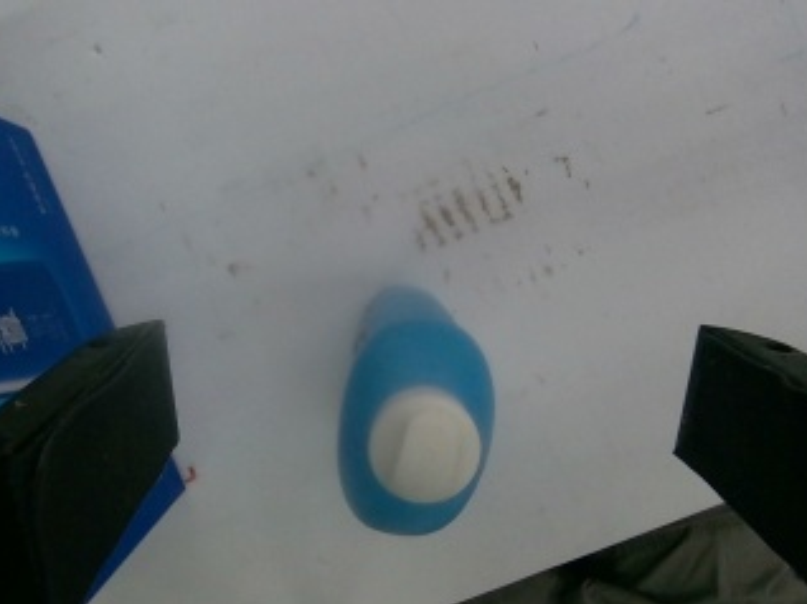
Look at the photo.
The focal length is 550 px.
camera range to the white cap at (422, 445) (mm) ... 157
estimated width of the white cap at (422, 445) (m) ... 0.032
